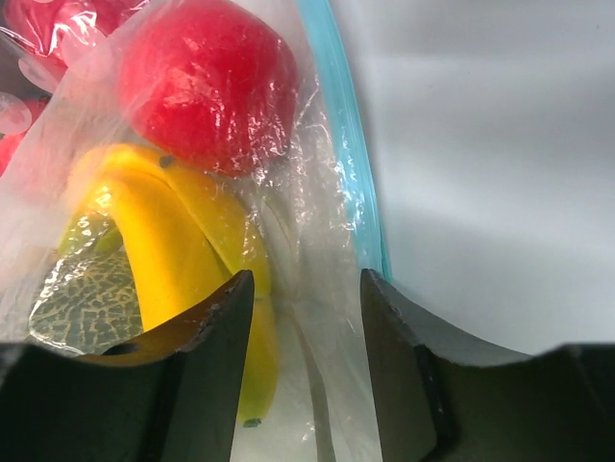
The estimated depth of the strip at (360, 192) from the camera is 153 mm.
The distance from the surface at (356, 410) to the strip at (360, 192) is 91 mm.
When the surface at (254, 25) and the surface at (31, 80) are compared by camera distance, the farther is the surface at (31, 80).
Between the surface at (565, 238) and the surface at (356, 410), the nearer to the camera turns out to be the surface at (565, 238).
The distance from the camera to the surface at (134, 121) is 161 mm.
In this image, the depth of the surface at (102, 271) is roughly 180 mm.
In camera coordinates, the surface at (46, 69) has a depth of 187 mm.
